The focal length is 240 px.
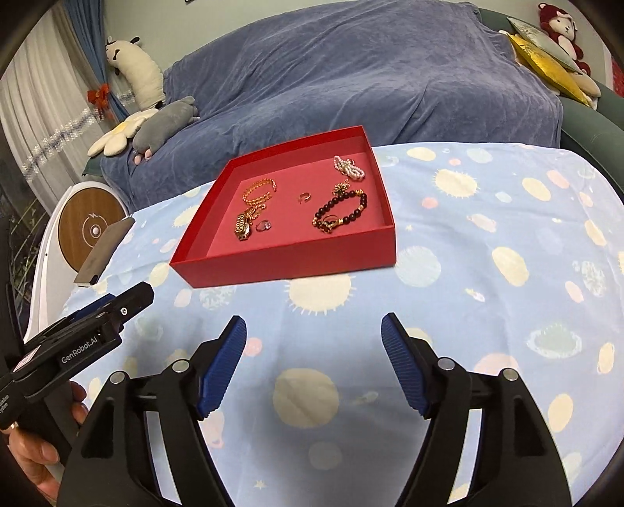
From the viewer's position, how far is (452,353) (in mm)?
150

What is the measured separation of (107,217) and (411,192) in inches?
51.59

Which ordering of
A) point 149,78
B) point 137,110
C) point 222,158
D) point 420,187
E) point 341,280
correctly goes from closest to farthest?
point 341,280, point 420,187, point 222,158, point 149,78, point 137,110

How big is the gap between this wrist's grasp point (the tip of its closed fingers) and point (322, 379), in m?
0.072

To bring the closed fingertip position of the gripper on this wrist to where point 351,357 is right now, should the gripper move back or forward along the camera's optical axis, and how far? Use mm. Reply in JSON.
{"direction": "forward", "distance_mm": 45}

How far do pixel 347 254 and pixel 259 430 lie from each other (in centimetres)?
16.6

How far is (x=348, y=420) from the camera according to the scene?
0.462 ft

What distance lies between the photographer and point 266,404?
163 millimetres

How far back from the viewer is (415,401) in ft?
0.221

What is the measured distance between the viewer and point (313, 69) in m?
0.872

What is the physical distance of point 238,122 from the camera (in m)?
0.810

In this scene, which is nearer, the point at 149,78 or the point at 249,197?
the point at 249,197

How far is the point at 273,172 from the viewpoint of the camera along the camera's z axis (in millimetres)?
400

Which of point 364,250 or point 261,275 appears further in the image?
point 261,275

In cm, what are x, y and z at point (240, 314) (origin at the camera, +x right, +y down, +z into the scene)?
(-7.2, 6.1, 22.9)

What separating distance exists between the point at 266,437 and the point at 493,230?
0.960ft

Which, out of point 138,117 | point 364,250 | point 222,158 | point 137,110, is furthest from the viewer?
point 137,110

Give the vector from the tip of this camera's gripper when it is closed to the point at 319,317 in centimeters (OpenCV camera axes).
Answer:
(0.6, 2.0, 7.6)

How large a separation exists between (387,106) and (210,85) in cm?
109.8

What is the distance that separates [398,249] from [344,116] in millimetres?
638

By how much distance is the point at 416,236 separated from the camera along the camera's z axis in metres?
0.233

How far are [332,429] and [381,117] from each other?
803 millimetres

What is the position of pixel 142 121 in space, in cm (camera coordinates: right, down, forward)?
(-90.5, -70.7, 90.0)

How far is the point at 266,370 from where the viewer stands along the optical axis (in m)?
0.183

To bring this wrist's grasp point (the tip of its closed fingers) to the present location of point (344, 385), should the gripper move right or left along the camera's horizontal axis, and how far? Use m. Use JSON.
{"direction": "right", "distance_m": 0.023}

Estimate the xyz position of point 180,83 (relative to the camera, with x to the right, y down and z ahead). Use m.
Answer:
(-0.857, -1.108, 1.096)
